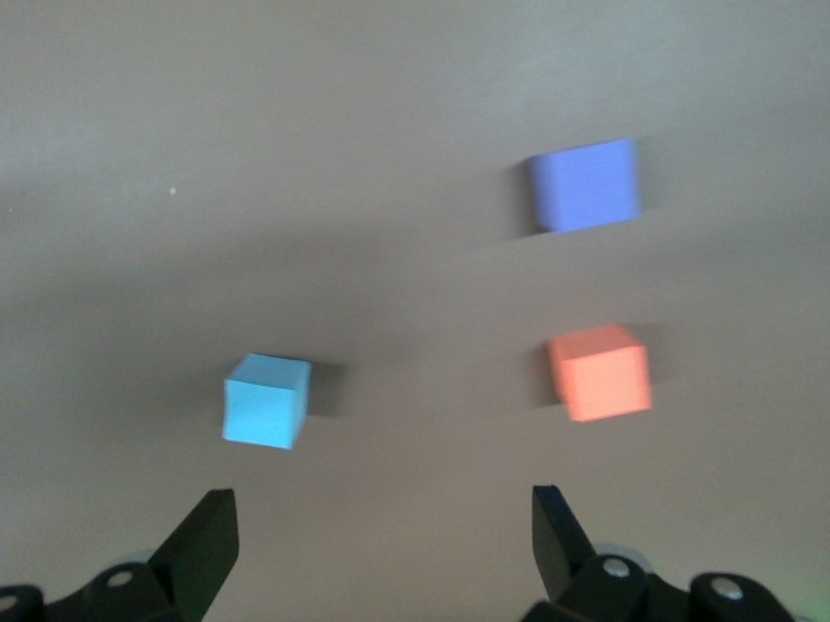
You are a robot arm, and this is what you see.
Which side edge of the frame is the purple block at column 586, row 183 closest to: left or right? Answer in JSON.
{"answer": "right"}
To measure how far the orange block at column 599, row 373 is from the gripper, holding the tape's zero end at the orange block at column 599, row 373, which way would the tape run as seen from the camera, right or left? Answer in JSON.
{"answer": "left"}
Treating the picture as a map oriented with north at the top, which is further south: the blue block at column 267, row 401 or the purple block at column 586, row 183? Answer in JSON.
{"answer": "the blue block"}
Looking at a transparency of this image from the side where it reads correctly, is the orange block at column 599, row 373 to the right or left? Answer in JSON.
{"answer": "right"}
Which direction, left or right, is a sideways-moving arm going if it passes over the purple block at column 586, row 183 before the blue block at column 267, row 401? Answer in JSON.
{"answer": "left"}
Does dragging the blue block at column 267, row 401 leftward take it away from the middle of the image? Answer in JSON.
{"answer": "yes"}
